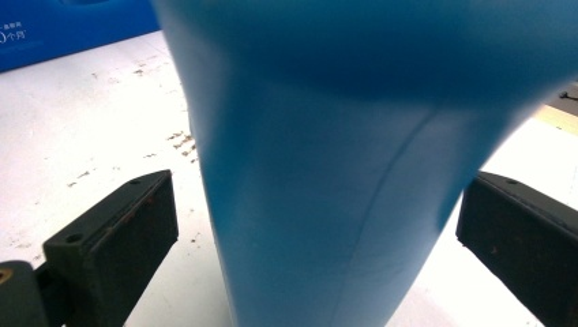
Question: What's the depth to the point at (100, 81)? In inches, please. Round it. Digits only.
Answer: 11

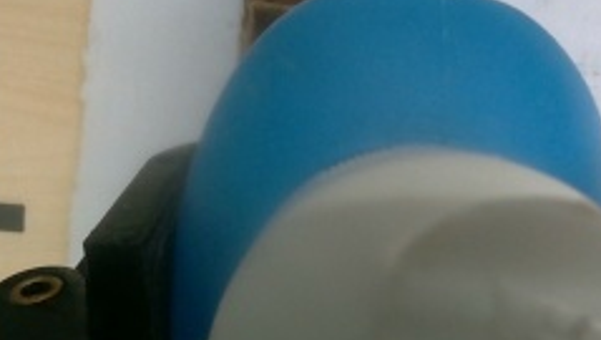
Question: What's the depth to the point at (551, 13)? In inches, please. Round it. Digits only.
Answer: 15

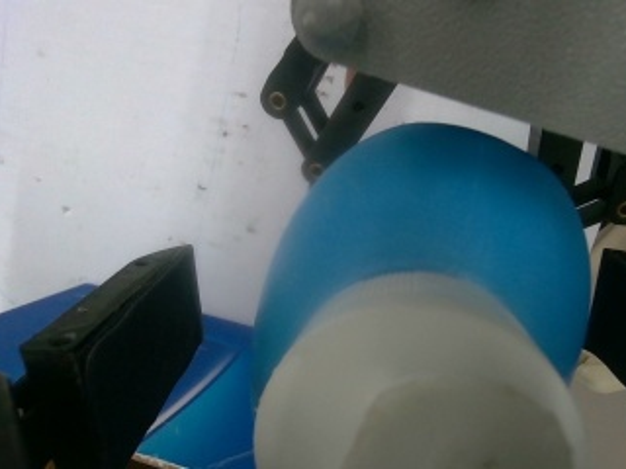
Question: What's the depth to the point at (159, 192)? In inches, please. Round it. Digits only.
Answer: 14

